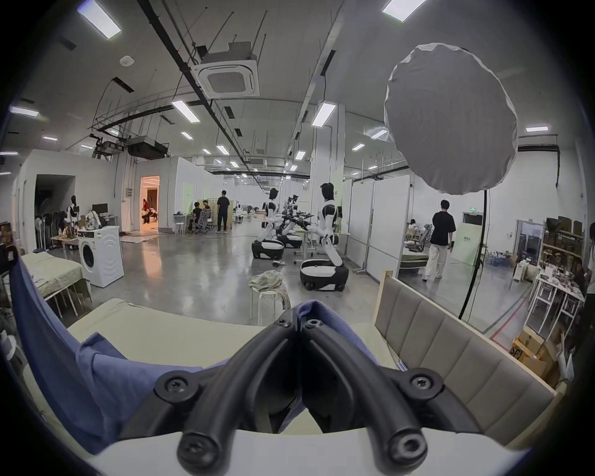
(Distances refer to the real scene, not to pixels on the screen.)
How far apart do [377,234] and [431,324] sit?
101.99 inches

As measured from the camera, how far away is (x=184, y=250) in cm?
404.4

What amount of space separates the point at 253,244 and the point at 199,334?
3104mm

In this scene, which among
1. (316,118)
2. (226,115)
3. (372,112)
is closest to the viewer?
(316,118)

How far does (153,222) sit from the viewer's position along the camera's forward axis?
20.330ft

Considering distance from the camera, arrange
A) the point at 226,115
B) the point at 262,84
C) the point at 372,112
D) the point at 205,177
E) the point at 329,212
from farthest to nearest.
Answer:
the point at 205,177
the point at 226,115
the point at 372,112
the point at 262,84
the point at 329,212

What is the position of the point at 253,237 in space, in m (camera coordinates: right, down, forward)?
(-1.623, -0.044, 6.335)

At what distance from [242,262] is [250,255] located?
55.4 cm

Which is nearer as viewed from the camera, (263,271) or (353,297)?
(353,297)

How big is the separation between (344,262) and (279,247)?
5.120ft

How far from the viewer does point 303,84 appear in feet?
13.561

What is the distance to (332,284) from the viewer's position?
2462mm

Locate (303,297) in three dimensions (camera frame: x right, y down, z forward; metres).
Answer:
(0.089, 0.801, 2.328)

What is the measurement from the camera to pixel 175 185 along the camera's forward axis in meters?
5.749

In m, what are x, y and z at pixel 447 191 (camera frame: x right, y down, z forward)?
(0.844, -0.265, 0.735)

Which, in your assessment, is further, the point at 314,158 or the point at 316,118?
the point at 314,158

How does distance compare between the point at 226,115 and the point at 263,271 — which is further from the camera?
the point at 226,115

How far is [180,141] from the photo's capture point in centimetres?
666.1

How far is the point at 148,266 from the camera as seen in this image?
8.759ft

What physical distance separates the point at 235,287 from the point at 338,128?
6083 mm

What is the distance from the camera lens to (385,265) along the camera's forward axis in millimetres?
2659

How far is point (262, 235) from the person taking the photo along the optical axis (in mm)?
3911

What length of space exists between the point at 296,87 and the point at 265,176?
4.259 m
